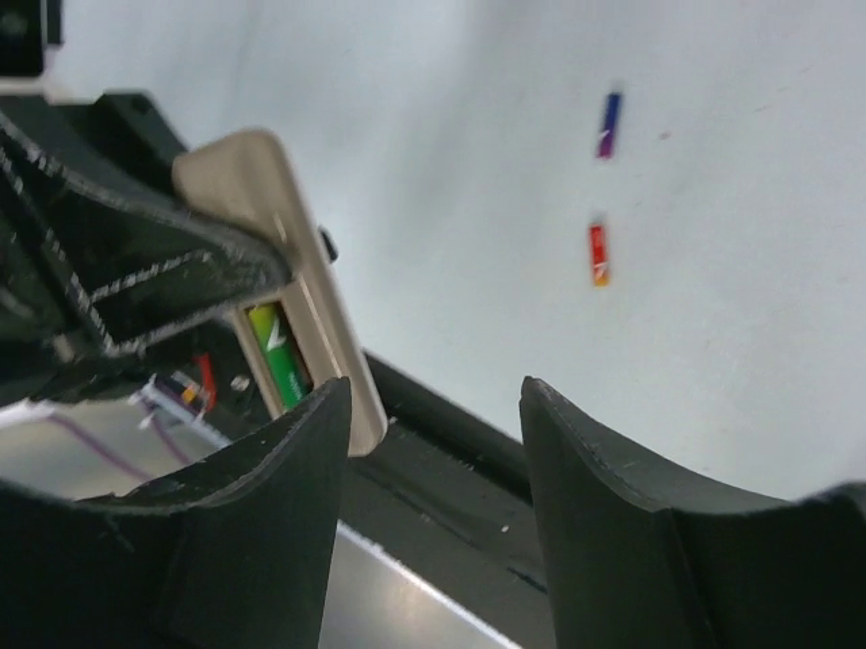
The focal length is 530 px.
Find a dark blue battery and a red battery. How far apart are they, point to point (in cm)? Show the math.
Dark blue battery: at (614, 100), depth ≈ 35.8 cm
Red battery: at (597, 230), depth ≈ 37.4 cm
Offset across the image ≈ 8.6 cm
Depth offset = 37.4 - 35.8 = 1.6 cm
Straight-line distance = √(offset across the image² + depth offset²) = √(8.6² + 1.6²) = 8.7 cm
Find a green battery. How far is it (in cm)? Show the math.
Location: (278, 345)
Opposite edges: (266, 360), (296, 348)
Span in the image = √((296 - 266)² + (360 - 348)²) = 32 px
True span ≈ 1.2 cm
Depth = focal length · true span / span in the image = 530 · 1.2 / 32 = 19.9 cm
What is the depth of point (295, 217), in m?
0.188
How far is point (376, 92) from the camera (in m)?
0.422
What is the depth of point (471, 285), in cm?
41.9
